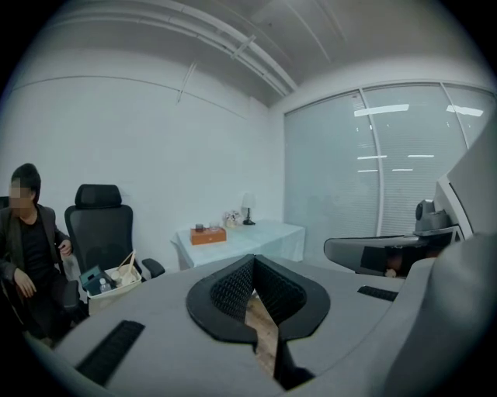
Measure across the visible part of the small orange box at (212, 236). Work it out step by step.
True size ≈ 24.8 cm
Edge pixels: (190, 237), (226, 236)
Apparent size = √((226 - 190)² + (237 - 236)²) = 36 px
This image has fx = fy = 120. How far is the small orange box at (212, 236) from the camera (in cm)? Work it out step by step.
Depth = focal length × true size / apparent size = 120 × 24.8 / 36 = 82.7 cm
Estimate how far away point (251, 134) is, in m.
1.467
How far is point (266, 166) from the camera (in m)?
1.689
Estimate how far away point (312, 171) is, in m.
1.264
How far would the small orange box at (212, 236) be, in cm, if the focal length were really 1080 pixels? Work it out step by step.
Depth = focal length × true size / apparent size = 1080 × 24.8 / 36 = 744.0 cm
